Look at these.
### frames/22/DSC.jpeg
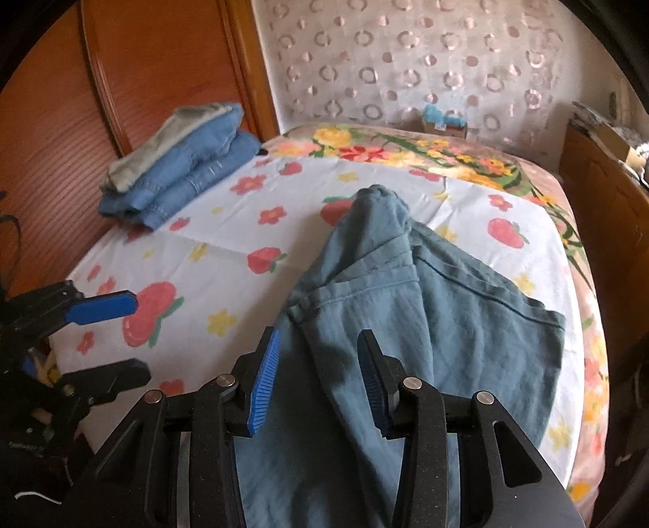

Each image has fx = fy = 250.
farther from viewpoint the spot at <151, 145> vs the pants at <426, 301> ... The spot at <151, 145>
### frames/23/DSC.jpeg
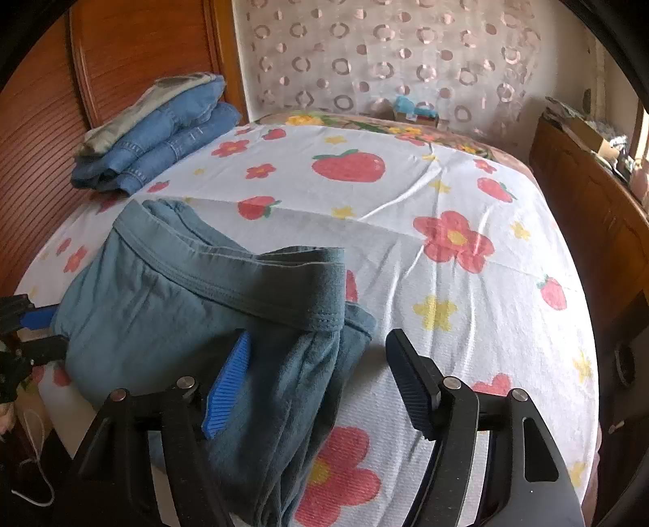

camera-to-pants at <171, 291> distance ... 131 mm
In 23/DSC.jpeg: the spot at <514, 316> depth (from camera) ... 124 mm
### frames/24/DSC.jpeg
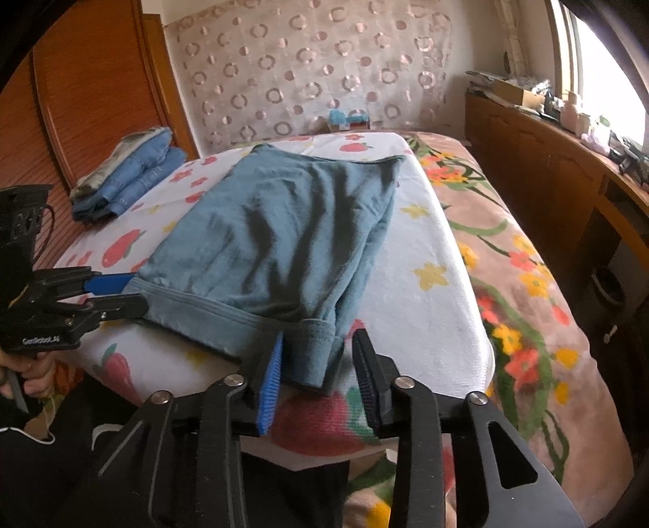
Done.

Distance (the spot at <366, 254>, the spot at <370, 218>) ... 41 mm
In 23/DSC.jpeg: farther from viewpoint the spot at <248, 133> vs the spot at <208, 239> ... The spot at <248, 133>
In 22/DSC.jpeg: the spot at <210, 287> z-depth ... 218 mm
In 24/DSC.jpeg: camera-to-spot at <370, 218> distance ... 197 mm
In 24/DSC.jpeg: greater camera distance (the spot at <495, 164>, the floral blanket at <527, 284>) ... The spot at <495, 164>
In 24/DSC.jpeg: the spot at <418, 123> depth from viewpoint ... 1679 mm
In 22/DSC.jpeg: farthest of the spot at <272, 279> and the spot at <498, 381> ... The spot at <272, 279>
